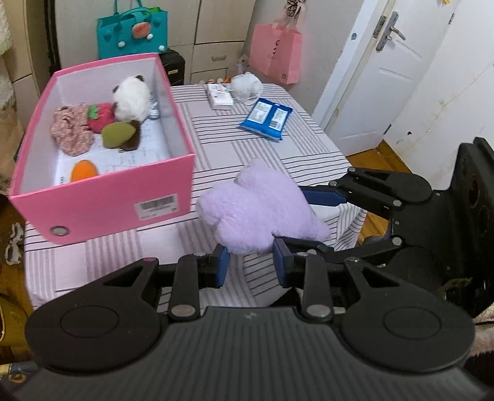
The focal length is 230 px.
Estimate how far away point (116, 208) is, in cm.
21.4
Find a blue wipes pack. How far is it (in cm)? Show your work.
Pixel: (266, 118)
Endpoints: (250, 111), (284, 124)
Size in the image = √((284 - 250)² + (124 - 111)²) = 36 px
True size ≈ 7.2 cm
Depth = focal length · true size / size in the image = 230 · 7.2 / 36 = 46.0 cm
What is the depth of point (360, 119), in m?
1.204
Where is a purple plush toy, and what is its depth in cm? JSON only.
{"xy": [265, 205], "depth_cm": 17.0}
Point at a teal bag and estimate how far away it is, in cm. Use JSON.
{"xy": [136, 31], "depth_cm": 63.2}
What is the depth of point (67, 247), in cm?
21.8
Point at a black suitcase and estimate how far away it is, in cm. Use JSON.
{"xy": [173, 63], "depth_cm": 85.1}
